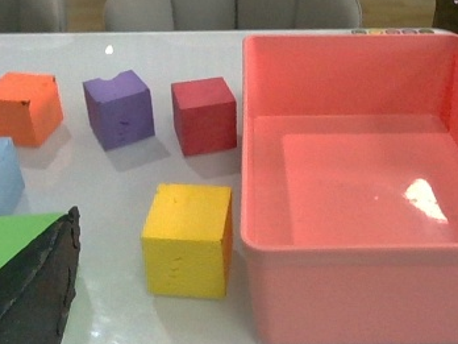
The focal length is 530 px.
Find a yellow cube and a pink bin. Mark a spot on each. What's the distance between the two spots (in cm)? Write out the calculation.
Yellow cube: at (188, 237), depth ≈ 37.5 cm
Pink bin: at (409, 183), depth ≈ 51.7 cm
Offset in the image plane ≈ 20.7 cm
Depth offset = 51.7 − 37.5 = 14.2 cm
Straight-line distance = √(offset in the image plane² + depth offset²) = √(20.7² + 14.2²) = 25.1 cm
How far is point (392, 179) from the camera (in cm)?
52.4
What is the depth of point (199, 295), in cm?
40.3
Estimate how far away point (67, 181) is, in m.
0.538
